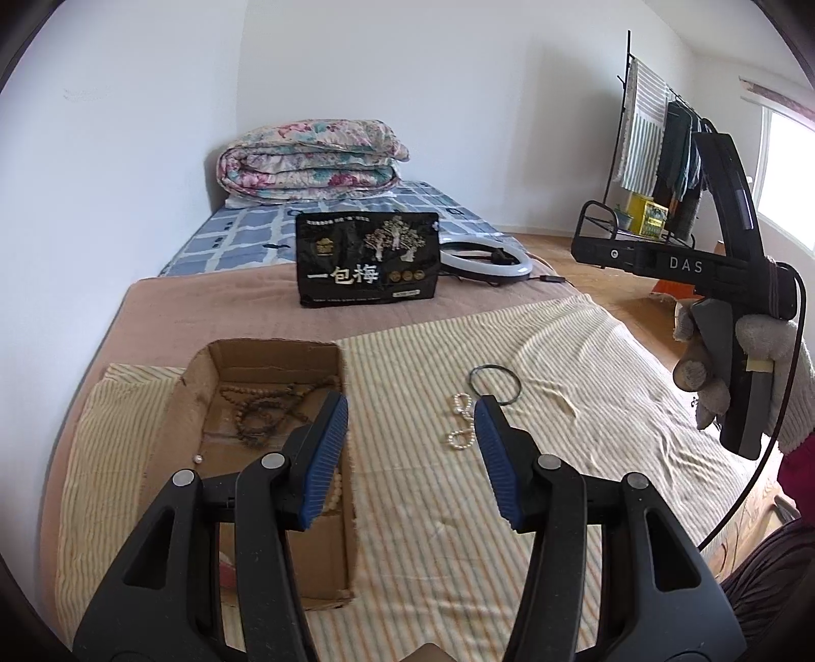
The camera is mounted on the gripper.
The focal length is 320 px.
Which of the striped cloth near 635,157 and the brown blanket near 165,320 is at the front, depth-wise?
the brown blanket
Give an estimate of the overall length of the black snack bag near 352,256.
9.2 in
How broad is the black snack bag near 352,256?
5.9 in
